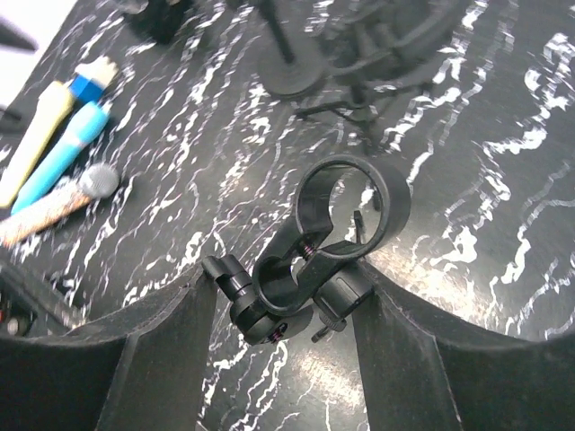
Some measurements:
- Relative to the camera, is the surface at [205, 338] nearer than the surface at [37, 257]? (Y/N)
- Y
- Looking at this photo, what's the depth of the surface at [195, 115]? A rough figure will do. Don't use digits.
- fifty-five centimetres
- I'm wondering how far the surface at [516, 312] is from the surface at [137, 162]. A rough figure will do. Don't use digits.
- fifty-six centimetres
- From the camera, how far is the surface at [516, 312]? A rough figure will do. Don't use digits.
- thirty-seven centimetres
